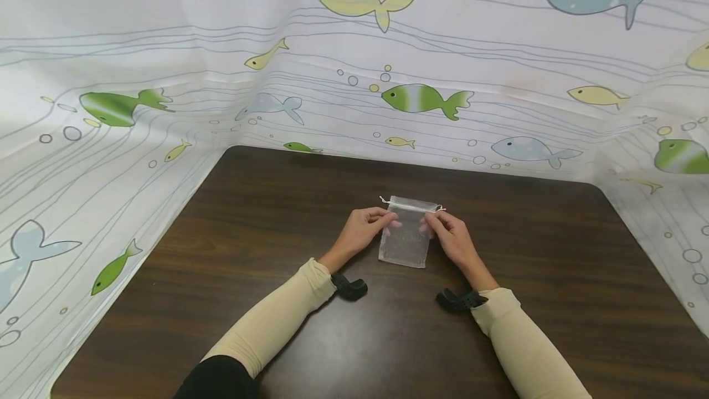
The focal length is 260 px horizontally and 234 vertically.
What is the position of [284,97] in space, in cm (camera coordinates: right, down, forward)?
(-16.2, -24.4, 55.3)

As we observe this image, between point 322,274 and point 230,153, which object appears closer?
point 322,274

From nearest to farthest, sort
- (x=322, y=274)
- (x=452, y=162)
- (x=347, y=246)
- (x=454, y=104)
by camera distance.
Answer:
(x=322, y=274) < (x=347, y=246) < (x=454, y=104) < (x=452, y=162)

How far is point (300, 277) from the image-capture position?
415 millimetres

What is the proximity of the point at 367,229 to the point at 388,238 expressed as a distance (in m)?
0.056

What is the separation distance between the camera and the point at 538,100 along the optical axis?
47.0 centimetres

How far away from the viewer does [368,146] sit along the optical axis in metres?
0.637

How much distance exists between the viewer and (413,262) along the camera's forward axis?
49.6 cm

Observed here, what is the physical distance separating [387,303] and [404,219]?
0.179 m

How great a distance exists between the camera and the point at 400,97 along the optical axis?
1.656 feet

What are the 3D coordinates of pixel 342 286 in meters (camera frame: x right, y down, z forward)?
(-0.029, 0.162, 0.430)

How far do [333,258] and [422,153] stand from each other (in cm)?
35.9

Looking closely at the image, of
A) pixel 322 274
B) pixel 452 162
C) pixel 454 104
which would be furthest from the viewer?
pixel 452 162

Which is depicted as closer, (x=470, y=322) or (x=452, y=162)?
(x=470, y=322)

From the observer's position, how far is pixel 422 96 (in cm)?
50.1

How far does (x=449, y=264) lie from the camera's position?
50.9cm

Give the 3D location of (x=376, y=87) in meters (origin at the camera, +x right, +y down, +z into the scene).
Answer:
(0.033, -0.238, 0.493)

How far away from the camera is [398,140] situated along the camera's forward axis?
60.3 cm

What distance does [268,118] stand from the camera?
61.4 cm

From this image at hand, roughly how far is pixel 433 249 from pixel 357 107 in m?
0.365

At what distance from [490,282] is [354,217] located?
266 millimetres

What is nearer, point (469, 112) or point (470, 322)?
point (470, 322)

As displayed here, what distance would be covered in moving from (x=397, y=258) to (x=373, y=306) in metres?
0.106
